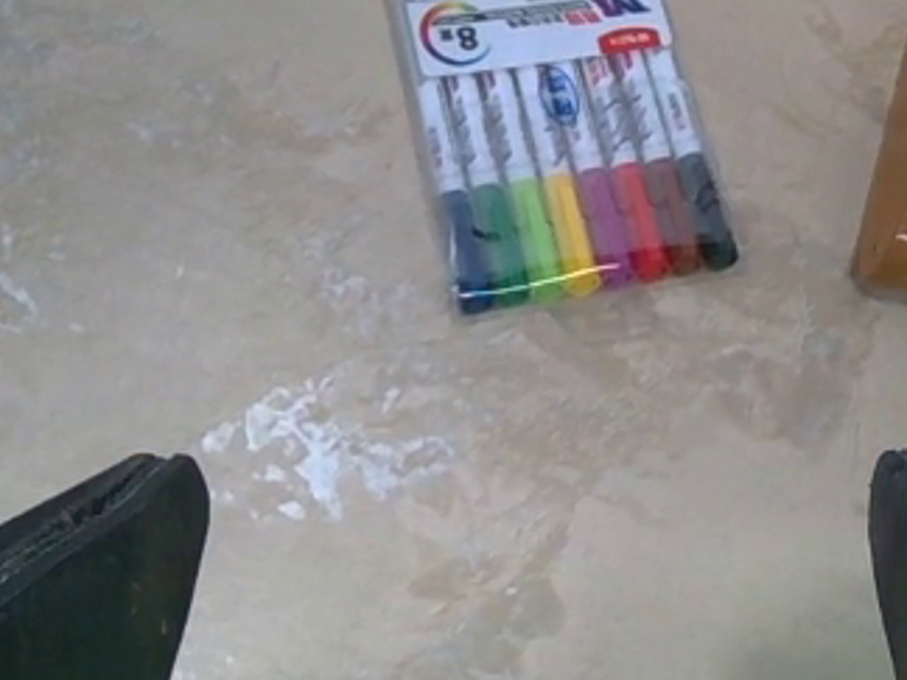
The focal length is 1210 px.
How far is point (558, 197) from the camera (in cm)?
41.3
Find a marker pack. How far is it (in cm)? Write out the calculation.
Position in the image: (564, 141)
Opposite edges: (422, 136), (681, 77)
Size in pixels = √((681 − 422)² + (136 − 77)²) = 266 px
Actual size ≈ 9.6 cm
Depth = focal length × actual size ÷ size in pixels = 1210 × 9.6 ÷ 266 = 43.7 cm
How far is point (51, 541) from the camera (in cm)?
10.8
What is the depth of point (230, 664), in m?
0.358
